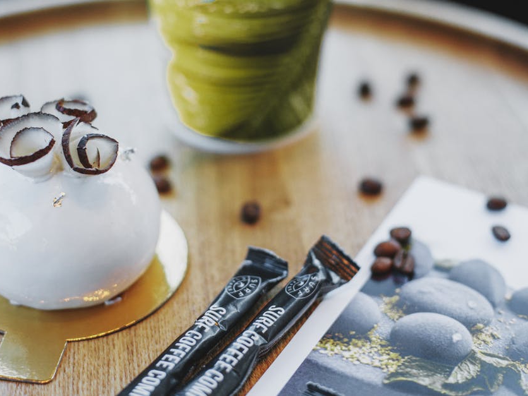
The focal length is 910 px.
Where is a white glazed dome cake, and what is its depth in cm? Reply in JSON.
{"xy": [57, 210], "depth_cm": 31.0}
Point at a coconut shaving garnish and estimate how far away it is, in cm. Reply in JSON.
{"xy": [43, 136], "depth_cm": 30.3}
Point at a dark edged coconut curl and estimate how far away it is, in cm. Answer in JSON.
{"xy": [27, 144], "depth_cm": 30.2}
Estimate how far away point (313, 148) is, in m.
0.444
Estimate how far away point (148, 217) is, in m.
0.333
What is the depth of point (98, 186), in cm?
31.7
